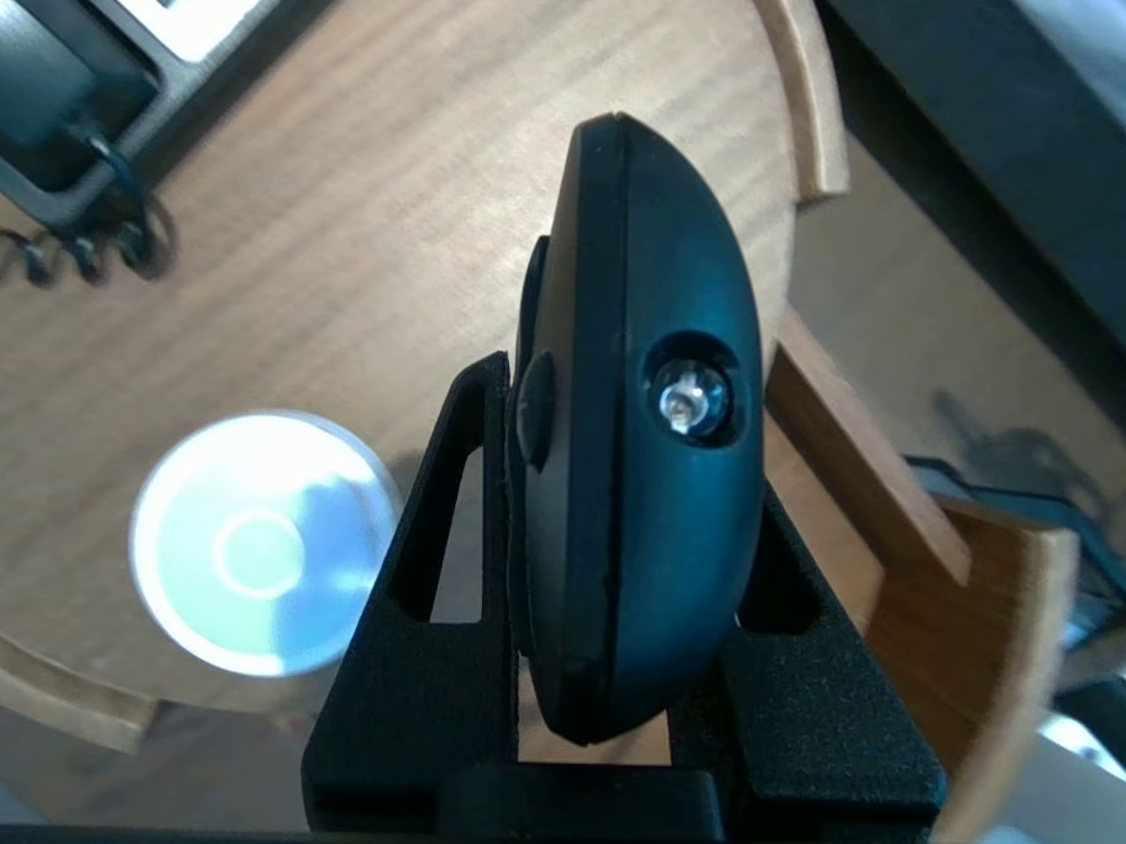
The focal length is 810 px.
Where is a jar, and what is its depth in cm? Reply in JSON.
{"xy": [261, 541], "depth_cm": 24.5}
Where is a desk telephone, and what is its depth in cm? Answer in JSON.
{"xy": [9, 92], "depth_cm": 23.0}
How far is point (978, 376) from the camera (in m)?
0.909
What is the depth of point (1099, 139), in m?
0.600
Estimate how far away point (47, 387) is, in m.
0.296
